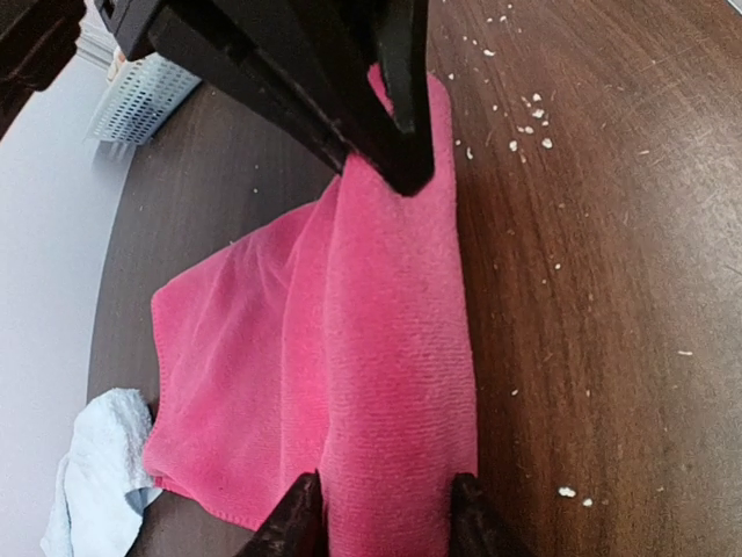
Judging by the camera view, is the cloth at (104,492) within 39 centimeters of the gripper's fingertips, straight-line? Answer yes or no. Yes
With the pink towel at (341,345) as the destination, does the cloth at (104,492) travel closer to the camera or farther from the camera? Closer
Would a person carrying the cloth at (104,492) over to the pink towel at (341,345) have to move it toward the right or the left side of the photo? Right
To bring the cloth at (104,492) over to the pink towel at (341,345), does the robot need to move it down or up in the image? Up
